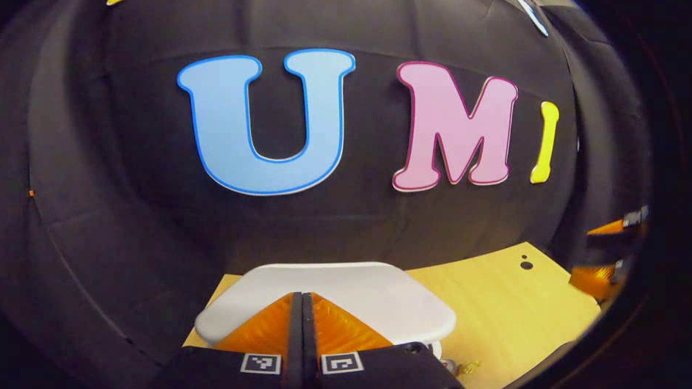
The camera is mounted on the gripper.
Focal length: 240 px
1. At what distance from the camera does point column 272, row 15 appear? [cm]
29 centimeters.
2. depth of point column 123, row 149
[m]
0.32 meters.
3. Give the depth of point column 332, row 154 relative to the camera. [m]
0.44 meters.
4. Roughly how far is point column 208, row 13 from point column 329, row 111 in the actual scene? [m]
0.33 meters.
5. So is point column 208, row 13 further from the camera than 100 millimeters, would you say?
Yep.
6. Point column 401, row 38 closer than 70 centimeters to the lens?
Yep.
